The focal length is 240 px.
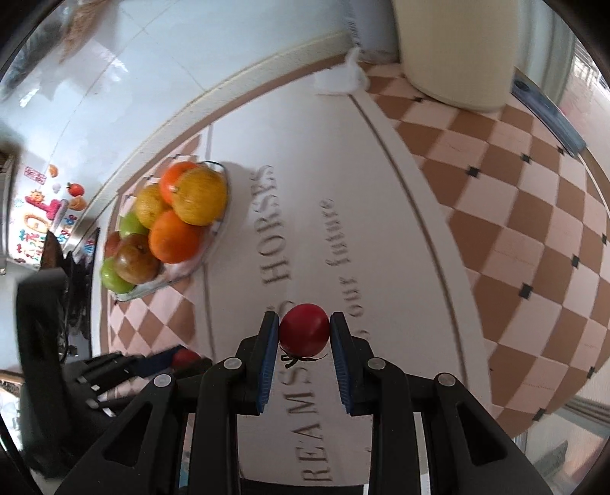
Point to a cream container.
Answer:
(454,50)

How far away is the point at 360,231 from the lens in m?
0.197

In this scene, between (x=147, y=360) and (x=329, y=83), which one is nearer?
(x=147, y=360)

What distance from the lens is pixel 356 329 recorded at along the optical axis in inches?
6.94

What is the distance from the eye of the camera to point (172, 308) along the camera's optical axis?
255 mm

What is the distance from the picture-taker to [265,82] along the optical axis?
0.323 meters

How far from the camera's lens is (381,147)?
0.695ft

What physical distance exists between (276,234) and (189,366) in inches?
5.64

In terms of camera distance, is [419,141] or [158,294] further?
[158,294]

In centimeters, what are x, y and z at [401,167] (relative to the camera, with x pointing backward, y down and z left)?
(-19.8, -8.7, -9.3)

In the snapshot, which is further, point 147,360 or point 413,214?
point 413,214

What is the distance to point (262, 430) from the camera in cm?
17.6

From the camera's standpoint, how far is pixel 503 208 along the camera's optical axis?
0.151m

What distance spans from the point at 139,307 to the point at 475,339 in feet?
1.335

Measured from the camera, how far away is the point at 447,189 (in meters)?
0.176

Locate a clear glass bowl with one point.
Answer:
(214, 232)

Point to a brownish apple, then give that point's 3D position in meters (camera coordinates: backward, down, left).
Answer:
[137, 259], at (-0.233, 0.001, 0.199)

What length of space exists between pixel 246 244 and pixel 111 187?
19.10 inches

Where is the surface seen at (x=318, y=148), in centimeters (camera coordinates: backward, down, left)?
(-23.9, -12.2, -1.7)

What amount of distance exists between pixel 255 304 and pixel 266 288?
0.019m
